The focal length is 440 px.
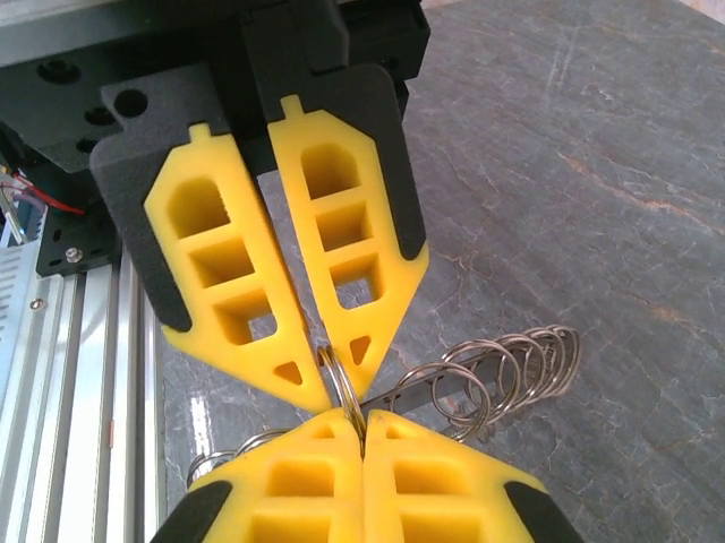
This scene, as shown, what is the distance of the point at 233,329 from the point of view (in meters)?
0.097

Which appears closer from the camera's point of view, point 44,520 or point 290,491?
point 290,491

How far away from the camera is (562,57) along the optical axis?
0.532 m

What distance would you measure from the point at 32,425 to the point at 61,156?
0.954ft

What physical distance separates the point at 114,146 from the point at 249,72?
0.033 m

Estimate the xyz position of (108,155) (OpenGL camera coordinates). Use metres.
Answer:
(-0.050, 0.022, -0.085)

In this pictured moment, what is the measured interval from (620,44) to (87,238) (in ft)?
2.075

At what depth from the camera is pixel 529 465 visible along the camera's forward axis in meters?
0.263

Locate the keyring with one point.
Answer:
(510, 364)

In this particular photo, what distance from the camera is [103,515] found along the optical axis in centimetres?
26.6

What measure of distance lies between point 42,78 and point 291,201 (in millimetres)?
52

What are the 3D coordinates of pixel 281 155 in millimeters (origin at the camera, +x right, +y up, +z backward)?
(-17, 23, -89)

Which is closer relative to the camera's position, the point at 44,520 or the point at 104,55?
the point at 104,55

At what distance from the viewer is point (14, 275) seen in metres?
0.391

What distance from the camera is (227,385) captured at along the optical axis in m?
0.310

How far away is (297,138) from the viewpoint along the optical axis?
89 millimetres

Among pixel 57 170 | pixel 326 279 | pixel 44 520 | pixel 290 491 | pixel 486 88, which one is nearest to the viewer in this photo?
pixel 290 491

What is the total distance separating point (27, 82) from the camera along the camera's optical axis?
0.272 ft
